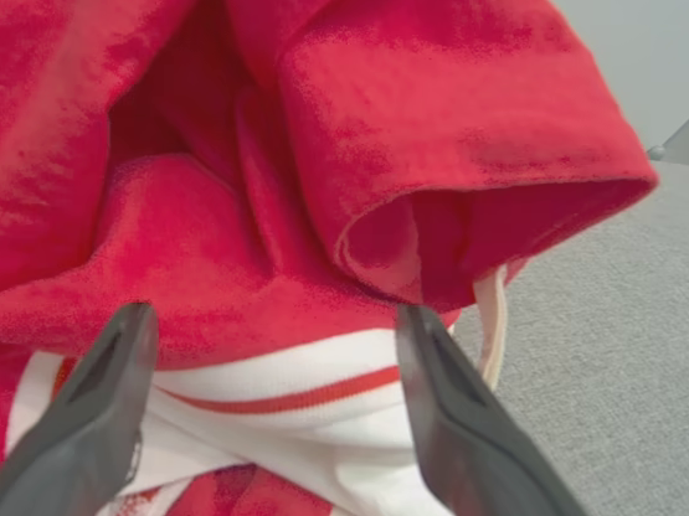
Comparing point (x=680, y=408) with point (x=395, y=124), the object at greater depth is point (x=680, y=408).
The camera is separated from point (x=374, y=467) by 5.0 in.
Point (x=278, y=282) sits 4.8 in from the camera.
